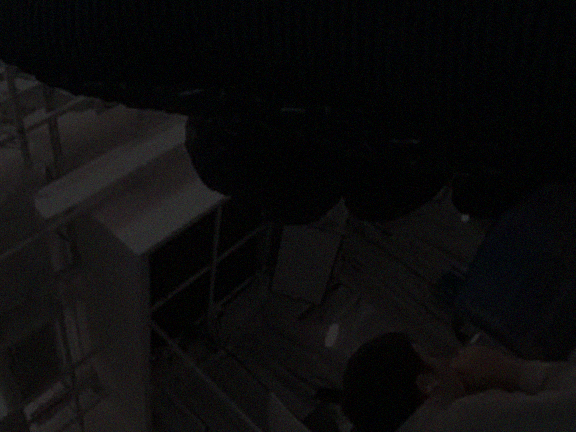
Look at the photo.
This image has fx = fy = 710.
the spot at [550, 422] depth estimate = 962 millimeters.
